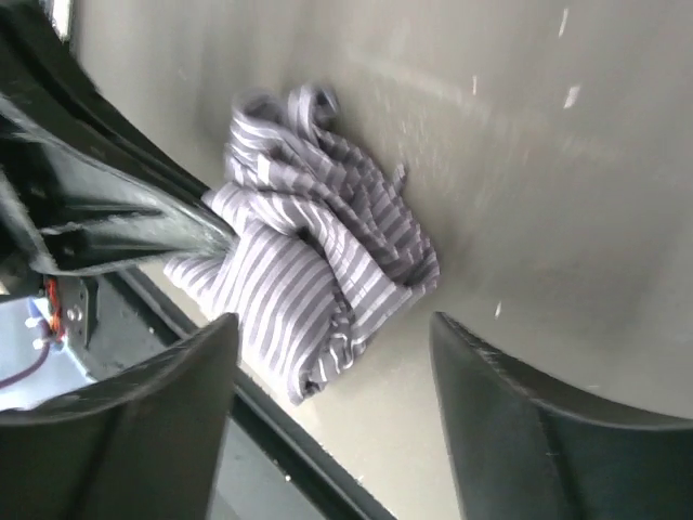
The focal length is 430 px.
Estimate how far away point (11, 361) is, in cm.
55.6
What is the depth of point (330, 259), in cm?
16.3
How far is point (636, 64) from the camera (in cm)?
11.5
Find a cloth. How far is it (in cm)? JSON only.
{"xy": [332, 255], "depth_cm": 16.1}
